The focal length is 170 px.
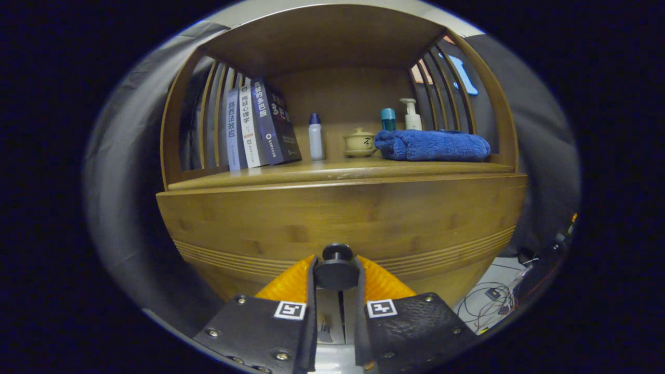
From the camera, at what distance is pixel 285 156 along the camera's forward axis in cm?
36.6

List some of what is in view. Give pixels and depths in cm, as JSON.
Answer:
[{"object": "pump bottle", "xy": [411, 114], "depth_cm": 38.2}, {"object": "wooden countertop", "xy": [332, 170], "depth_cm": 16.2}, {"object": "blue cap", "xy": [315, 119], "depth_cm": 39.2}, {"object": "small lidded teacup", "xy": [360, 142], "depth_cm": 38.4}, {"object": "teal-capped bottle", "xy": [387, 119], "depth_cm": 38.0}, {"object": "folded blue towel", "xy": [431, 145], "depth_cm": 19.9}]

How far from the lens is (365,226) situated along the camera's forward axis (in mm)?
151

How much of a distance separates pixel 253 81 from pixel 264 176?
13.73 inches

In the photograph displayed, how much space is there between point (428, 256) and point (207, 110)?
485 millimetres

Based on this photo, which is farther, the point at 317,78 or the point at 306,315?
the point at 317,78

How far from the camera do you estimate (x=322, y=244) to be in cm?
15.7

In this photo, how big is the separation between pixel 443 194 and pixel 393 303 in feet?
0.410

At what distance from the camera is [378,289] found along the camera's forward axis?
8.6 cm

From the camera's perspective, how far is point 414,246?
154mm

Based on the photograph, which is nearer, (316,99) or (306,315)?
(306,315)

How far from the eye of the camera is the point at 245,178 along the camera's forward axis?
0.546 ft

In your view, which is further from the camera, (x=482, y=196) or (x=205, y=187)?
(x=205, y=187)

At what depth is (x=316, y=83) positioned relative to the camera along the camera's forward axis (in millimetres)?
437

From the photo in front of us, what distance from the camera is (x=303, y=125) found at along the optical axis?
1.565 ft

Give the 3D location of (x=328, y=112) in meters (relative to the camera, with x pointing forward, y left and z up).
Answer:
(0.465, 0.023, 0.286)

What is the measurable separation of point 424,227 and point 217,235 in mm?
229

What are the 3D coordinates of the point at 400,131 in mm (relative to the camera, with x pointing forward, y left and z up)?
(237, -100, 113)
